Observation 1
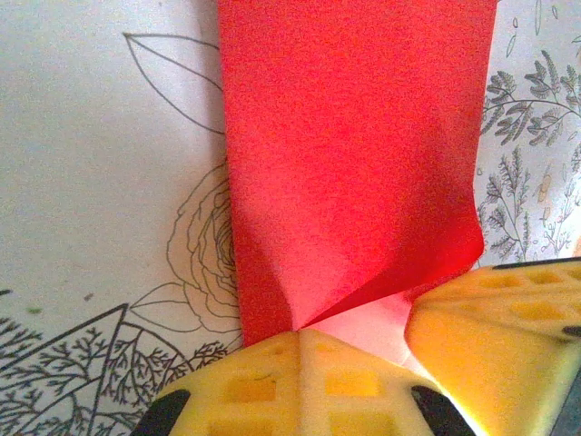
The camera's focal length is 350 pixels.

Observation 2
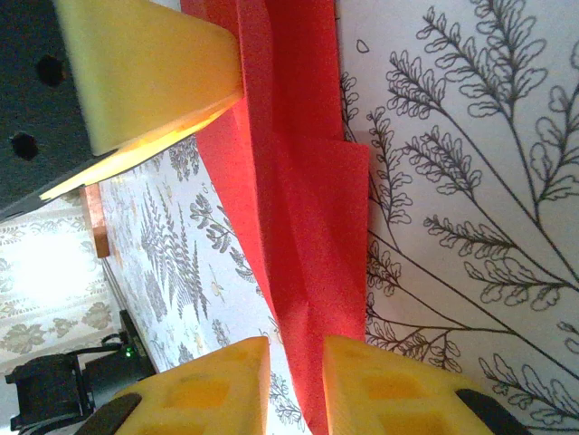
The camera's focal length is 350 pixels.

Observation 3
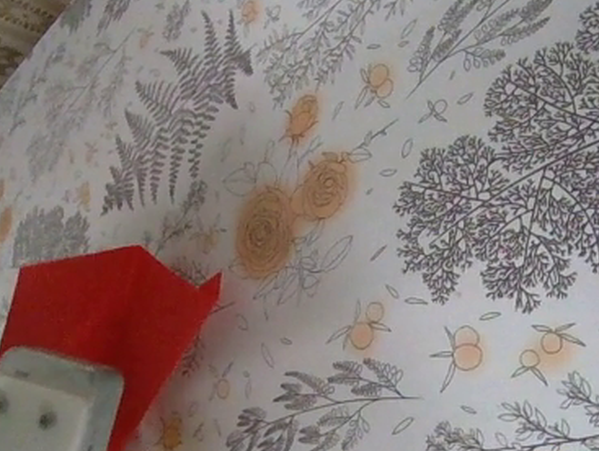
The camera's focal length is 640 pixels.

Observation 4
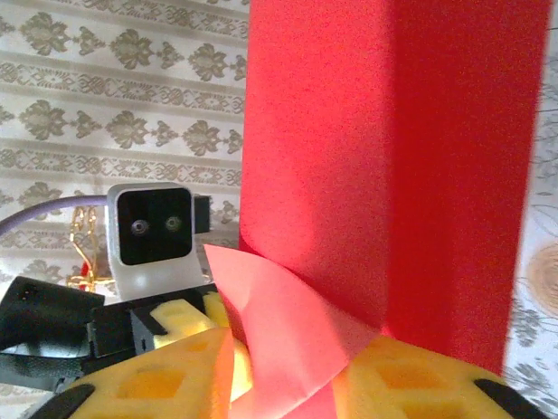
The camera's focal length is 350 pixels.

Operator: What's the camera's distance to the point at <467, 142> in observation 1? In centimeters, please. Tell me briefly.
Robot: I'd estimate 11.7 centimeters.
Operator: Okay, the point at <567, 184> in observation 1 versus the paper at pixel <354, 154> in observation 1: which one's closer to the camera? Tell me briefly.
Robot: The paper at pixel <354, 154> in observation 1 is the nearer one.
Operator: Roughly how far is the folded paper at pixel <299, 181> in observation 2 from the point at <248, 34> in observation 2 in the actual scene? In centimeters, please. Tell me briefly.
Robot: Straight line: 3.9 centimeters.
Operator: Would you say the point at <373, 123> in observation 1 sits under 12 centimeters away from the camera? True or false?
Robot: True.
